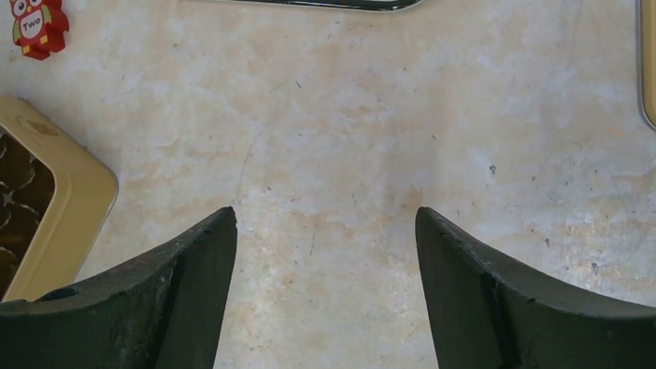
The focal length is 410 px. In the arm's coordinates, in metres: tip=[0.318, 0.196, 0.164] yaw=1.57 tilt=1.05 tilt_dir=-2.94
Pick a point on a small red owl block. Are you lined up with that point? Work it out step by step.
Small red owl block: pixel (39, 17)
Going straight down, the gripper lands at: (399, 218)
Offset right in the image ≈ -0.345 m
Offset up in the image ≈ 0.194 m
Image right, in the arm's axes = (cos(yaw), sin(yaw)) = (cos(1.57), sin(1.57)) = (0.001, 1.000)
Image up, in the arm's axes = (-sin(yaw), cos(yaw)) = (-1.000, 0.001)
Move = offset right × image right + offset up × image up = -0.345 × (0.001, 1.000) + 0.194 × (-1.000, 0.001) = (-0.194, -0.345) m
Target = tip + move = (0.318, 0.196) + (-0.194, -0.345) = (0.124, -0.149) m
Distance to move = √((-0.194)² + (-0.345)²) = 0.396 m
Lined up (within 0.02 m)? 0.396 ≥ 0.02, so no
